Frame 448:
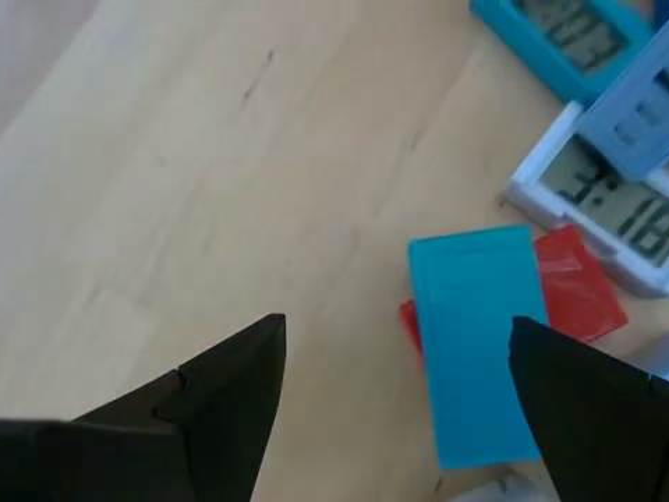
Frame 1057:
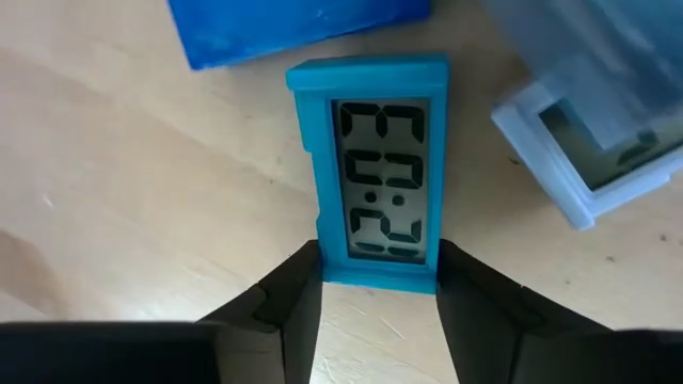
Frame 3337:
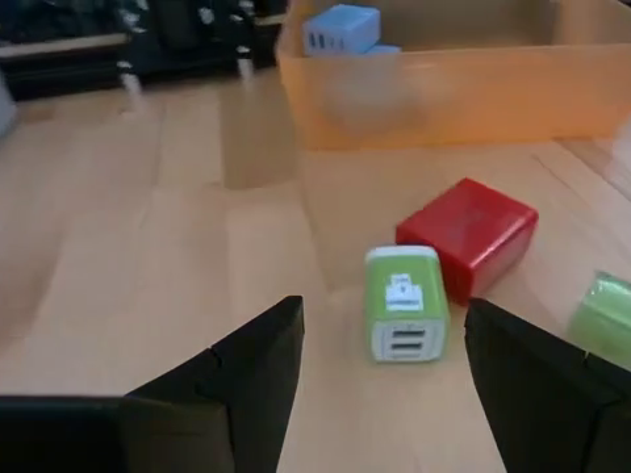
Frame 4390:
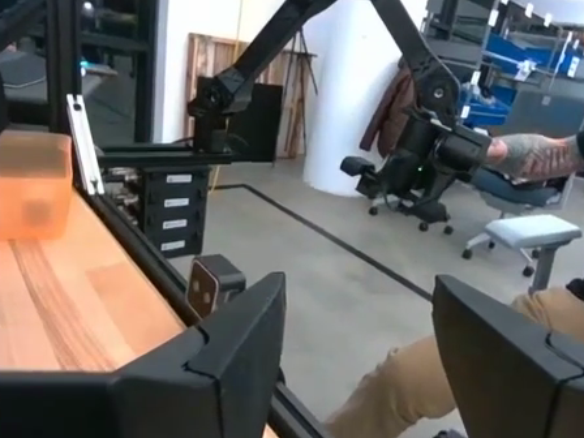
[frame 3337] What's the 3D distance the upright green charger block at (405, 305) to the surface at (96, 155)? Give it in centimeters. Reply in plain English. The actual distance between the upright green charger block at (405, 305) and the surface at (96, 155) is close to 27.2 cm.
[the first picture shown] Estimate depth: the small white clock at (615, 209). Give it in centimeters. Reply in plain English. The estimated depth of the small white clock at (615, 209) from the camera is 14.0 cm.
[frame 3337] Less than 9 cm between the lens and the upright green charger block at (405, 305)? No
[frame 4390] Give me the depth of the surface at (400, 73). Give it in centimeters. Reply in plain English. The camera depth at the surface at (400, 73) is 289.2 cm.
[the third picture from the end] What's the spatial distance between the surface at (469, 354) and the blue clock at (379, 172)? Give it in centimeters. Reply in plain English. The estimated distance from the blue clock at (379, 172) to the surface at (469, 354) is 4.7 cm.
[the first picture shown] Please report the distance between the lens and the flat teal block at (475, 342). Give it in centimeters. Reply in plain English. The camera is separated from the flat teal block at (475, 342) by 11.9 cm.
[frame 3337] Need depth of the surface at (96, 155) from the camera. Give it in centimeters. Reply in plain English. From where the picture was taken, the surface at (96, 155) is about 32.8 cm away.
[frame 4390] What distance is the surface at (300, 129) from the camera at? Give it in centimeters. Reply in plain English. The surface at (300, 129) lies at roughly 408.7 cm from the camera.
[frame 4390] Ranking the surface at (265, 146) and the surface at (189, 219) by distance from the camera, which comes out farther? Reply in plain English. Between the surface at (265, 146) and the surface at (189, 219), the one lying at greater depth is the surface at (265, 146).
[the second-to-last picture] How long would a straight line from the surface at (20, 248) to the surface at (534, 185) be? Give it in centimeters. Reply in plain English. A string stretched from the surface at (20, 248) to the surface at (534, 185) would measure 30.9 cm.
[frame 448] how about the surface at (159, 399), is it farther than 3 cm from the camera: Yes
